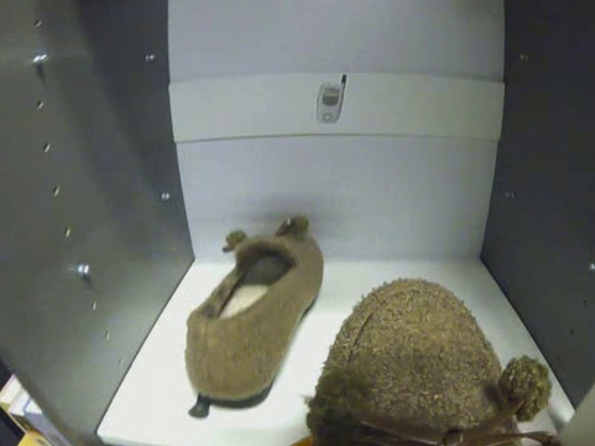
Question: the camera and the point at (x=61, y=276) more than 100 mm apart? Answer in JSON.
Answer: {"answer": true}

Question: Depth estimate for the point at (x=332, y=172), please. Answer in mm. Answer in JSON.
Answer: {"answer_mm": 411}

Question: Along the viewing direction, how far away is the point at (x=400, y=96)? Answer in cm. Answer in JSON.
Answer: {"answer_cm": 37.1}

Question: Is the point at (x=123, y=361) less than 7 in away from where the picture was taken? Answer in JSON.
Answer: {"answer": false}

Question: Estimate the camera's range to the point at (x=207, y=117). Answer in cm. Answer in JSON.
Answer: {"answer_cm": 39.4}

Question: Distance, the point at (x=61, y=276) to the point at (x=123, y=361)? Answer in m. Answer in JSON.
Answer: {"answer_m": 0.101}

